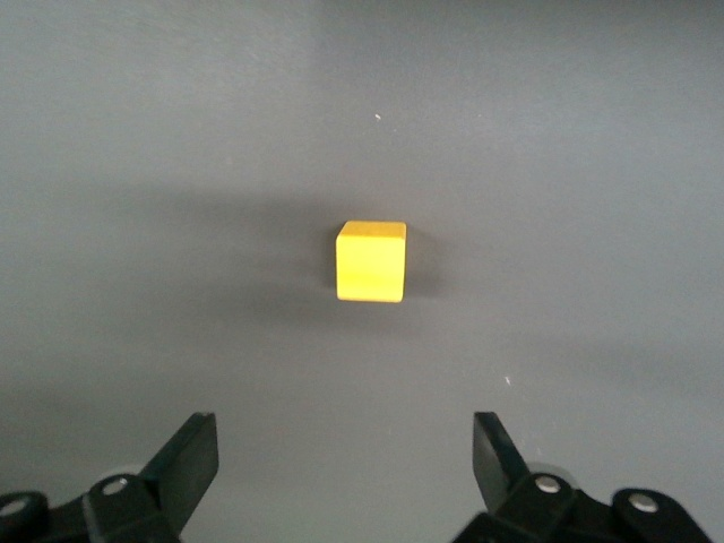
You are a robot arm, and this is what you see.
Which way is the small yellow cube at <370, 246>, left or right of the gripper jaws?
right

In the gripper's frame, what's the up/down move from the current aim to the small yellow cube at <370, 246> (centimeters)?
up by 6.2 centimetres

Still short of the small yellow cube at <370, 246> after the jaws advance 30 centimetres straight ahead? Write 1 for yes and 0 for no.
0

